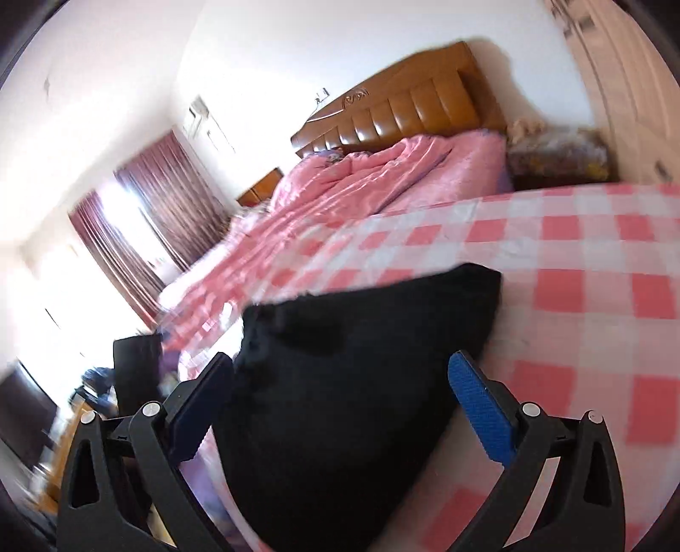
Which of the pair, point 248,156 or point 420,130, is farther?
point 248,156

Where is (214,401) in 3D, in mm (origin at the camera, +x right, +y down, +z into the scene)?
(-49, 45, 86)

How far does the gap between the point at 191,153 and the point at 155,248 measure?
1.694m

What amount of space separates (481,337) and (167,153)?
483.9 centimetres

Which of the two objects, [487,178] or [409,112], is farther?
[409,112]

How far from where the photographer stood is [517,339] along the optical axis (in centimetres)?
19.3

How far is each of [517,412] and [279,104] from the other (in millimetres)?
2718

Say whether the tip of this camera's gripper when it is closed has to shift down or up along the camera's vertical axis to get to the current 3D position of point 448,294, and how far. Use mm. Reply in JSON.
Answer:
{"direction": "up", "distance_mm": 27}

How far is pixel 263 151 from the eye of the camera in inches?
104.43

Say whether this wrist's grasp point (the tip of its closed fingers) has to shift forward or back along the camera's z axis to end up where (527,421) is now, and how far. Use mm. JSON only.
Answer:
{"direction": "back", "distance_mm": 74}

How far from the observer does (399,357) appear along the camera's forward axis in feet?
0.651

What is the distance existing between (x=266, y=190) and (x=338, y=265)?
3.056m

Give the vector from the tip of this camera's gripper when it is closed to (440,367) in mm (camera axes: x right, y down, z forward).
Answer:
(72, 25, 50)

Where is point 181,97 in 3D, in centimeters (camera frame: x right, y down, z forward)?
(-244.7, -283.8, 267.3)

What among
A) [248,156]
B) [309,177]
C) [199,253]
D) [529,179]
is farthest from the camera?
[199,253]

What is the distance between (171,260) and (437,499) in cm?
447.3

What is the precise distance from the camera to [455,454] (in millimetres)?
153

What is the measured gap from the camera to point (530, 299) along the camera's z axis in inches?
8.34

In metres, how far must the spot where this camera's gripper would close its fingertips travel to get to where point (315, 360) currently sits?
0.116

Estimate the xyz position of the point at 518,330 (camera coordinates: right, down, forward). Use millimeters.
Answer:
(161, 42, 198)

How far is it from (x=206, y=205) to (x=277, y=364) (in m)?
4.480

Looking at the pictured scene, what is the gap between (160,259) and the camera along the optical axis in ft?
11.344

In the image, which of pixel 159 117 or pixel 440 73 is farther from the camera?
pixel 159 117

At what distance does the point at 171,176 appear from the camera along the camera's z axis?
3398 millimetres

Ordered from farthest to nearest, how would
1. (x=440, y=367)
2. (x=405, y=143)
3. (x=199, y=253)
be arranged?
(x=199, y=253)
(x=405, y=143)
(x=440, y=367)

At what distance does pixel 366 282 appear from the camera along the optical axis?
0.405 meters

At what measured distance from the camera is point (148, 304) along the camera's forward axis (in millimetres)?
3267
